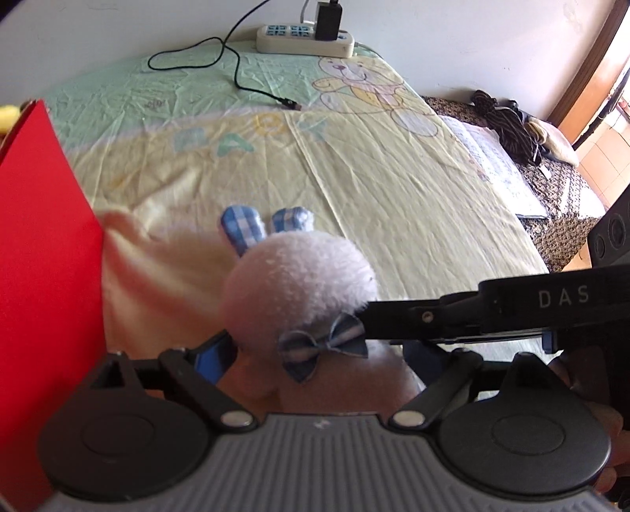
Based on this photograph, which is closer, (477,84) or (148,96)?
(148,96)

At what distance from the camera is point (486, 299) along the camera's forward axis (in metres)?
0.089

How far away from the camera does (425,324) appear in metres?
0.119

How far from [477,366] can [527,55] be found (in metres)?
1.016

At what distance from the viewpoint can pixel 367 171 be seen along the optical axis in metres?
0.274

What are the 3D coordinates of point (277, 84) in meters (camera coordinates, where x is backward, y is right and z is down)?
(-0.340, -0.063, -0.239)

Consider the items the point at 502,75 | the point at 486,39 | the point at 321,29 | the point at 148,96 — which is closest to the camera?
the point at 148,96

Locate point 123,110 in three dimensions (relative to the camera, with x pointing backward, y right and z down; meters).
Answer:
(-0.275, -0.260, -0.196)

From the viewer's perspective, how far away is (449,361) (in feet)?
0.316

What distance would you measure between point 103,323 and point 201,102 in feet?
0.897

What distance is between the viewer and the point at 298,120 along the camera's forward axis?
0.983ft

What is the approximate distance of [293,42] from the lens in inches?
15.10

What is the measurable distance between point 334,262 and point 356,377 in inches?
1.92

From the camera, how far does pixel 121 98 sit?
11.37 inches

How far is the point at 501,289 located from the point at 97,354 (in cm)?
21.3

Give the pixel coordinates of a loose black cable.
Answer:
[236,67]

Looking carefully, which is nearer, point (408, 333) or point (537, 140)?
point (408, 333)

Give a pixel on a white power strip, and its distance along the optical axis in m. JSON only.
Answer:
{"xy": [305, 39], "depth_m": 0.382}

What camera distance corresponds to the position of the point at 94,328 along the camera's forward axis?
0.142 m
